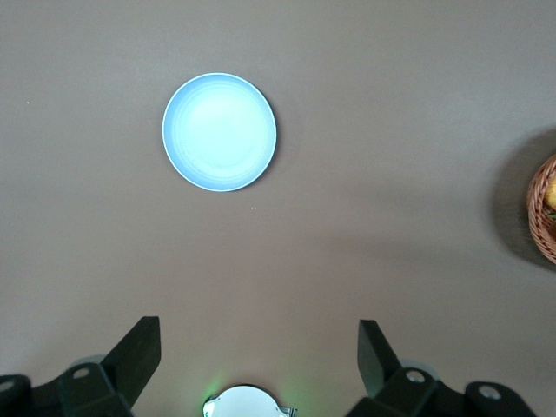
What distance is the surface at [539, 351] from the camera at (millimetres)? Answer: About 649 millimetres.
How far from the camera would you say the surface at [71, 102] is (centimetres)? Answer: About 61.1 centimetres.
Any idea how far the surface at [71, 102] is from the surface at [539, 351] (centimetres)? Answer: About 100.3 centimetres.
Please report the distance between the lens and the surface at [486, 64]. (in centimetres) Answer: About 54.6 centimetres.
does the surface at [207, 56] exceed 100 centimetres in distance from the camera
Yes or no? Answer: No.
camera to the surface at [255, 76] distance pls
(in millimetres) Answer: About 578 millimetres.
